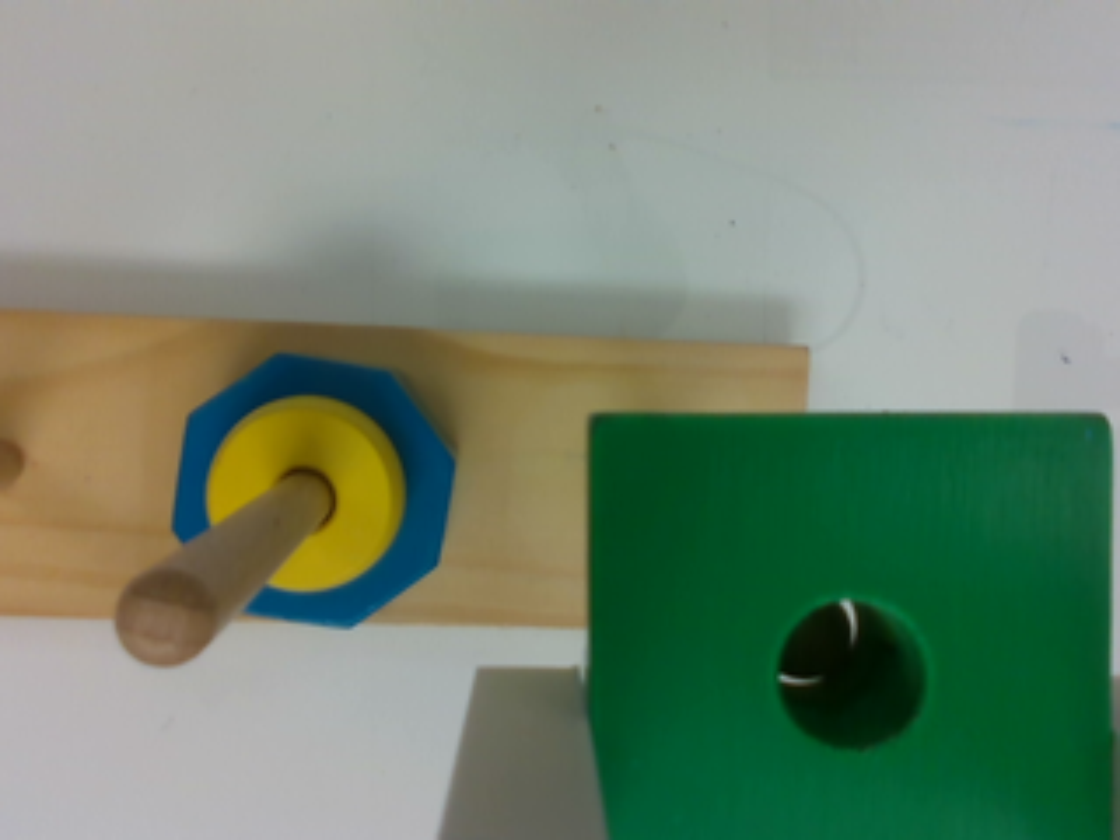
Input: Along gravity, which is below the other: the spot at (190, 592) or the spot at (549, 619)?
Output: spot at (549, 619)
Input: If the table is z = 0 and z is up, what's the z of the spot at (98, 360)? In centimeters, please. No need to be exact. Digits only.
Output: 2
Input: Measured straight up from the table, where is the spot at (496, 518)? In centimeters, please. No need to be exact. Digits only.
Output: 2
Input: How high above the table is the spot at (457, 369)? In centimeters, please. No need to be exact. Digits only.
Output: 2
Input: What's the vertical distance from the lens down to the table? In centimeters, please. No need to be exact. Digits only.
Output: 33
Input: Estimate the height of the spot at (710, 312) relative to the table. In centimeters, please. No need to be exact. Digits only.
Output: 0
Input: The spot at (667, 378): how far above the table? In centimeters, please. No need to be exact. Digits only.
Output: 2
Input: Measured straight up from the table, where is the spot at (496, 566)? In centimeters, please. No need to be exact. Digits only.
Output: 2
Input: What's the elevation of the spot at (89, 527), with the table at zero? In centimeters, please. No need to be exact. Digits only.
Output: 2
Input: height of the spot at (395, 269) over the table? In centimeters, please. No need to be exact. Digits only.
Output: 0
